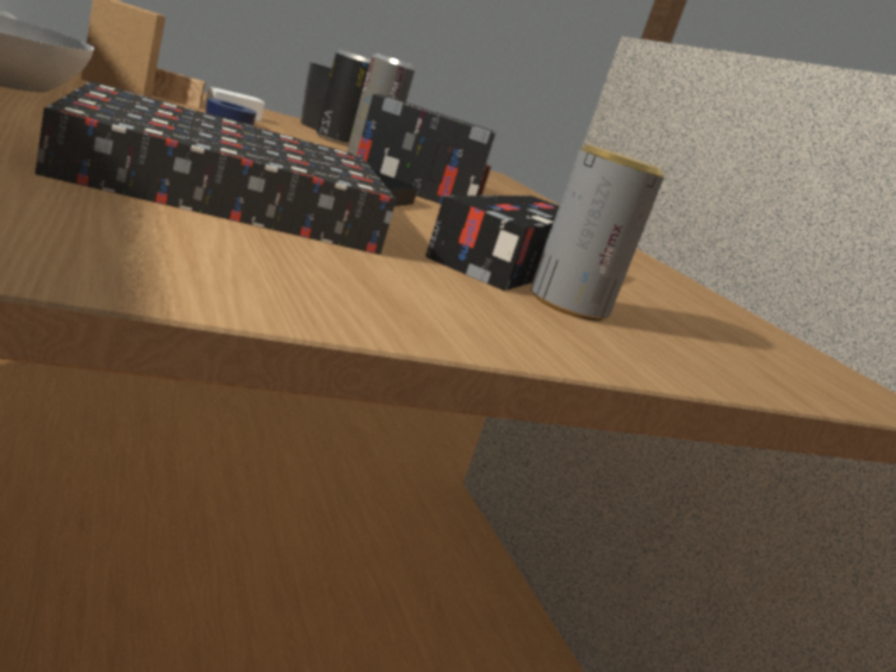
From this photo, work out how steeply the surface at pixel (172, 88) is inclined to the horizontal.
about 90°
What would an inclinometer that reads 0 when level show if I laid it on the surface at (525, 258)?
about 90°
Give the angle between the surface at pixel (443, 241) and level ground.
about 90°
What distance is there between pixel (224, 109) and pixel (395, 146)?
about 10 inches
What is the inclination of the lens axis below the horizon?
about 18°
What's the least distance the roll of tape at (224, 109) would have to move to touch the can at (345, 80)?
about 4 inches
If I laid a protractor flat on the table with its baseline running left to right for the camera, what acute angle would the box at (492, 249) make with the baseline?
about 63°
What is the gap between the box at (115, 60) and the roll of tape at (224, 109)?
about 3 inches
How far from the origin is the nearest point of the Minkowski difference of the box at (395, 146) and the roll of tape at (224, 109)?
about 7 inches
